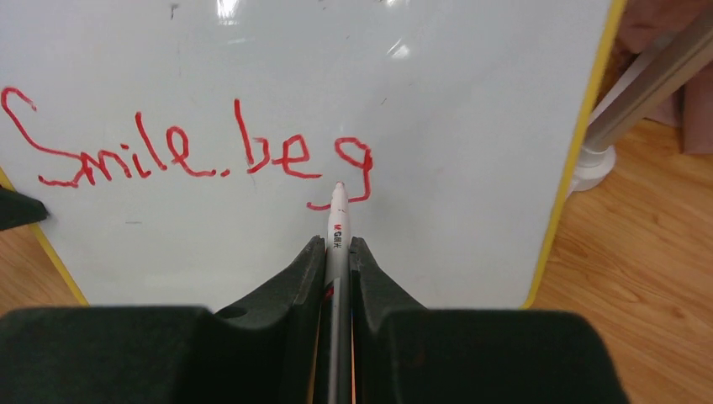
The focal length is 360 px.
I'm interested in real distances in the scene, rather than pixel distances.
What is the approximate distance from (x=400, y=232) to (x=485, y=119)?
8.8cm

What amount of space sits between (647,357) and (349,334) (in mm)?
317

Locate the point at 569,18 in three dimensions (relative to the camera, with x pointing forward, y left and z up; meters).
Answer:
(0.169, -0.102, 0.086)

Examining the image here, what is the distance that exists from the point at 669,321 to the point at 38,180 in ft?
1.580

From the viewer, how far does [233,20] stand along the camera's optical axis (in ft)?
0.566

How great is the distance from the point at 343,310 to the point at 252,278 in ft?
0.542

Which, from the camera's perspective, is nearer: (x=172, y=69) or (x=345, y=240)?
(x=345, y=240)

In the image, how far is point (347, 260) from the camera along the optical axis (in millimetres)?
133

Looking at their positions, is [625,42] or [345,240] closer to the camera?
[345,240]

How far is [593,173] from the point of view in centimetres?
32.1

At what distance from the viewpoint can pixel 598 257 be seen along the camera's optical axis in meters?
0.323

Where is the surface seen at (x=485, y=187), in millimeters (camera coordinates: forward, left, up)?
(219, -80, 8)

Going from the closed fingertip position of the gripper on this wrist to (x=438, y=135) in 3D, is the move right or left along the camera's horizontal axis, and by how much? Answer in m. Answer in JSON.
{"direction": "right", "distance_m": 0.053}

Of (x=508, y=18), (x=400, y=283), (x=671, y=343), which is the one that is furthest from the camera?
(x=671, y=343)

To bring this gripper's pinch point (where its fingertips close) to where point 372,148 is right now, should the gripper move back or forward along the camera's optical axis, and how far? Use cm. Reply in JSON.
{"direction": "forward", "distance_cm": 5.7}

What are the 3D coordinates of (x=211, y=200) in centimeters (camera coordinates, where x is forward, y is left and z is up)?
(22.7, 8.9, -0.1)

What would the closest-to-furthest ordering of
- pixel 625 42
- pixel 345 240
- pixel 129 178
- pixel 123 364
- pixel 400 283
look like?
pixel 123 364
pixel 345 240
pixel 129 178
pixel 400 283
pixel 625 42

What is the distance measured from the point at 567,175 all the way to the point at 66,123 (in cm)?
29.2

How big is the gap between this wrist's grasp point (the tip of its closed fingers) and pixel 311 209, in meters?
0.084

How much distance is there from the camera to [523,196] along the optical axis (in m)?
0.222

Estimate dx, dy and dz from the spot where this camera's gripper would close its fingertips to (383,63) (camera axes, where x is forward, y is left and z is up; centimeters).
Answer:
(3.2, -2.1, 8.8)

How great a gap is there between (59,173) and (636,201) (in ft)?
1.525

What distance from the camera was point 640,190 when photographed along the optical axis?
1.127 ft

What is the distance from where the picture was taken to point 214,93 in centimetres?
19.1

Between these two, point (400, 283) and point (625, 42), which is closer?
point (400, 283)

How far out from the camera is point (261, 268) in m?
0.257

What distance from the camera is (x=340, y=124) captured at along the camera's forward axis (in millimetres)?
199
